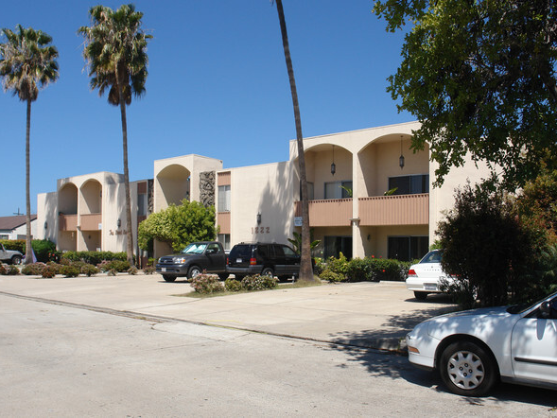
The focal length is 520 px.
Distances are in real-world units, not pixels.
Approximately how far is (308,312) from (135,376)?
6359 mm

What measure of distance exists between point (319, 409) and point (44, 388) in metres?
3.25

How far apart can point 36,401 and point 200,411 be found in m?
1.85

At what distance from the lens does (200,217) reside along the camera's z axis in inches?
1195

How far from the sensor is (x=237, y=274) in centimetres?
2059

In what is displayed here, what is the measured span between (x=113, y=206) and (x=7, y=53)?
39.9 feet

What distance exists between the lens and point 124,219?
121 feet

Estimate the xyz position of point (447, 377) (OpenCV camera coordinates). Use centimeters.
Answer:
(192, 192, 594)

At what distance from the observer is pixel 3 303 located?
50.9 ft

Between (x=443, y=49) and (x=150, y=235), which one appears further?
(x=150, y=235)

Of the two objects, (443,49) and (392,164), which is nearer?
(443,49)

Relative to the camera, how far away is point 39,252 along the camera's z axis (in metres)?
41.7

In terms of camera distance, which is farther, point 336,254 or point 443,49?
point 336,254

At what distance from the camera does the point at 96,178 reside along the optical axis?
38679 mm

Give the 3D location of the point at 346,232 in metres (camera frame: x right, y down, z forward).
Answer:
(3.51, 1.19, 26.95)

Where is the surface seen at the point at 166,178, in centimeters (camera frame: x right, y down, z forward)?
(-742, -204, 3486)

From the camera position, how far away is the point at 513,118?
822 cm

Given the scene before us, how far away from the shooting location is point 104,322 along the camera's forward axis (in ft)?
38.1

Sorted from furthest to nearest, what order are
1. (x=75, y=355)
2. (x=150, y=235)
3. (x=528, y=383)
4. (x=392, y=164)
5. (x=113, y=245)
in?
(x=113, y=245)
(x=150, y=235)
(x=392, y=164)
(x=75, y=355)
(x=528, y=383)

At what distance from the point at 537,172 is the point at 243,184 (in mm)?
22247

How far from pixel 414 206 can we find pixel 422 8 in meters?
15.3

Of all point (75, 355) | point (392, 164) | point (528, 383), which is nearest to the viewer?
point (528, 383)

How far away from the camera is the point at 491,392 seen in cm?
583
